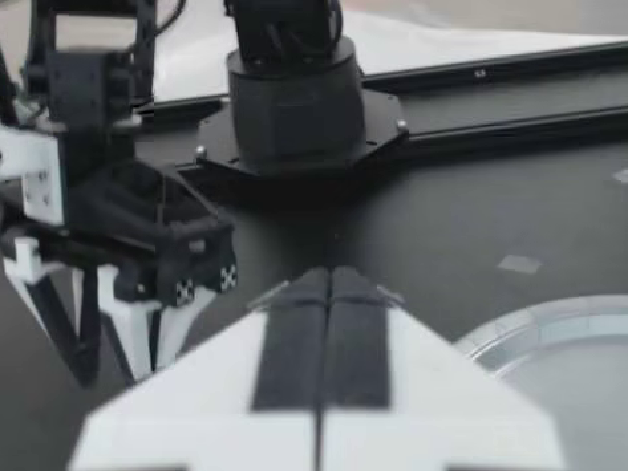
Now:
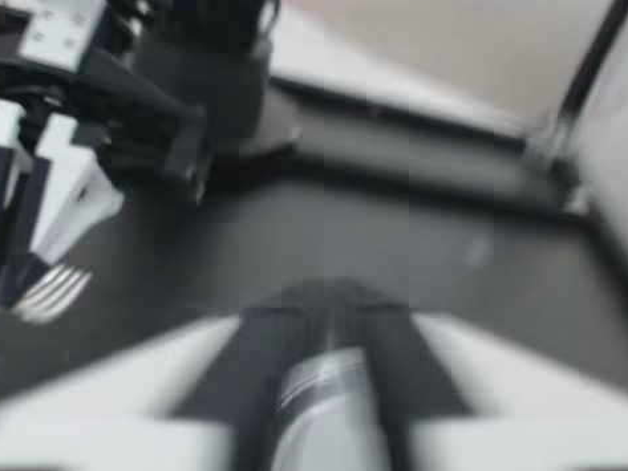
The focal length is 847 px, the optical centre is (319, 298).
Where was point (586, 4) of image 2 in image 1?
out of view
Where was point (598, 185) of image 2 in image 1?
out of view
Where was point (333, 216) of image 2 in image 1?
[466, 185]
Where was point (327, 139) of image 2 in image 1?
[440, 116]
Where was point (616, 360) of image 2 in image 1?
out of view
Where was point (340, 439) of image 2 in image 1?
[531, 394]
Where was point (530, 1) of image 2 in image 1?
out of view
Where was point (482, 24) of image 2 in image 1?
out of view
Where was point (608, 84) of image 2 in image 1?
out of view
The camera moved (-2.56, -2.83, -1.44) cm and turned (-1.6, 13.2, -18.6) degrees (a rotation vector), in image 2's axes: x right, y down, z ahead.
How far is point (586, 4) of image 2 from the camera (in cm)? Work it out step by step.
In image 1: out of view, so can't triangulate
Depth ≈ 101.5 cm
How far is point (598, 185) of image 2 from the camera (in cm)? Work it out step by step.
In image 1: out of view, so can't triangulate
Depth ≈ 95.5 cm
